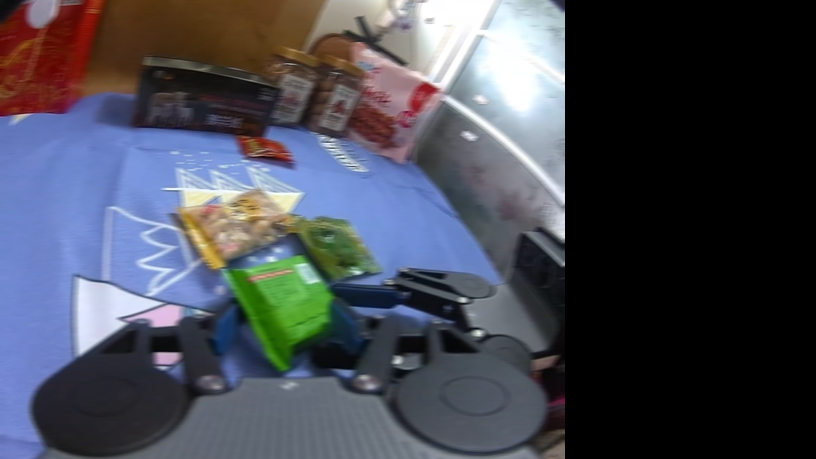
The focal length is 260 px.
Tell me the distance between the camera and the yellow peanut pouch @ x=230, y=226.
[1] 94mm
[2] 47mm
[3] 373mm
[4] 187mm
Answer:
4
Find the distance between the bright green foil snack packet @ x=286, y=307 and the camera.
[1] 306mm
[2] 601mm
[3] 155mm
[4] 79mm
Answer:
3
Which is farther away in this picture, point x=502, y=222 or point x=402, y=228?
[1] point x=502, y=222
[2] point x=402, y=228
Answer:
1
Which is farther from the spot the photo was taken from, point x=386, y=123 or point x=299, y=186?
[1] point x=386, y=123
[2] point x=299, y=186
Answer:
1
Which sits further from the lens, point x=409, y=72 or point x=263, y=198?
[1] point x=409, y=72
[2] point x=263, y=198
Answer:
1
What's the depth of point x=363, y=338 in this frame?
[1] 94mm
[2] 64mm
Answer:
1
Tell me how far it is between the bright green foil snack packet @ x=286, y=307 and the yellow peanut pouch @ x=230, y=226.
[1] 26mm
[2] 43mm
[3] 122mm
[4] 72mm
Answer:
4
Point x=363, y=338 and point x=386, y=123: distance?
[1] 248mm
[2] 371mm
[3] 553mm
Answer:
3
